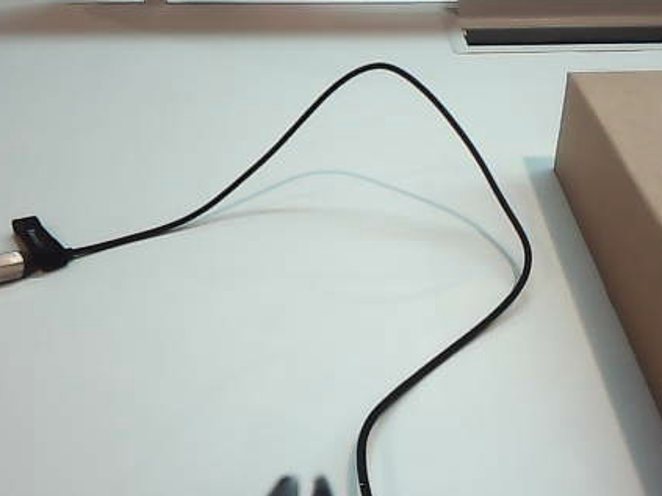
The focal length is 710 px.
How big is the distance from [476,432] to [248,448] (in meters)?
0.090

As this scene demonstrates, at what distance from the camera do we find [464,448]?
10.93 inches

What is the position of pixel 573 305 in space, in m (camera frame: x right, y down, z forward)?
(0.118, 0.028, 0.342)

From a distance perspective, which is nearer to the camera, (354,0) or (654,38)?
(654,38)

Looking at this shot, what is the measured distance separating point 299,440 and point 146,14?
0.593 metres

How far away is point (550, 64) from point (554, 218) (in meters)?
0.252

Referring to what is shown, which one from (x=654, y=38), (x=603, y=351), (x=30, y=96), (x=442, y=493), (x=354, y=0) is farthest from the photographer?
(x=354, y=0)

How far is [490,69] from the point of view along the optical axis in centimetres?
60.2

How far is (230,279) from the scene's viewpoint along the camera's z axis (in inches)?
14.65

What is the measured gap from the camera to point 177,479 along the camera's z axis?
273 millimetres

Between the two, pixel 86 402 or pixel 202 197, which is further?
pixel 202 197

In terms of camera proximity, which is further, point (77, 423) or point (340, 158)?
point (340, 158)

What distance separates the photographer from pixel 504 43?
65.3 centimetres

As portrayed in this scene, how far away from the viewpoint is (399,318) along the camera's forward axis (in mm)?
341

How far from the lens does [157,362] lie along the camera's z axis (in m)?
0.325

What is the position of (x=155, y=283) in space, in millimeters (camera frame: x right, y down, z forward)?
(-89, 18, 371)

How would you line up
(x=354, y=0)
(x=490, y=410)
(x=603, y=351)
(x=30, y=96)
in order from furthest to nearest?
(x=354, y=0), (x=30, y=96), (x=603, y=351), (x=490, y=410)

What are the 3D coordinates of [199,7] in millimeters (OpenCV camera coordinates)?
(-142, -262, 772)

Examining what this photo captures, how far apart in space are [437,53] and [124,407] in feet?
1.473

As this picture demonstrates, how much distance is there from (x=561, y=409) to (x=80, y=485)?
0.618 feet

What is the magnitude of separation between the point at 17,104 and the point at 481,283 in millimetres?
404

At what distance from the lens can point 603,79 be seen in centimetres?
40.3

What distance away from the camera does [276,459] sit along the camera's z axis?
0.278 m
